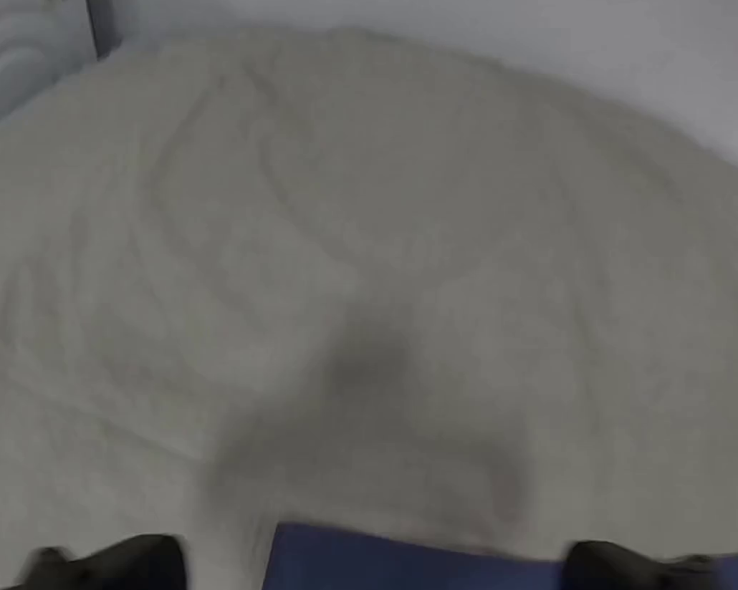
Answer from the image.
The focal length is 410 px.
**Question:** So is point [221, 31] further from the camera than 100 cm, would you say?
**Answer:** No.

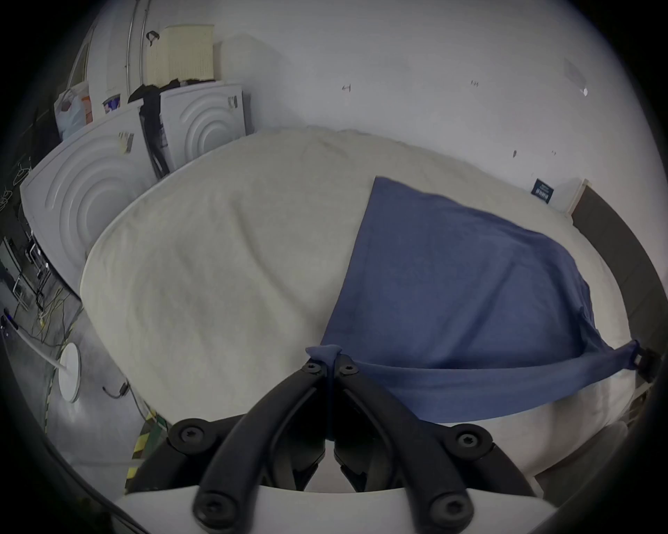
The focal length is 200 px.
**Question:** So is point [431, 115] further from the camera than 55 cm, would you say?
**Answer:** Yes.

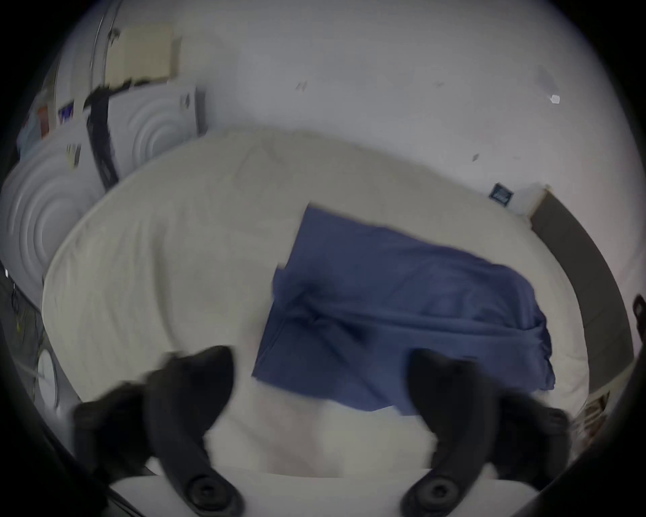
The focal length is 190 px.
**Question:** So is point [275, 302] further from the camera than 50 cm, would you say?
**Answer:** No.

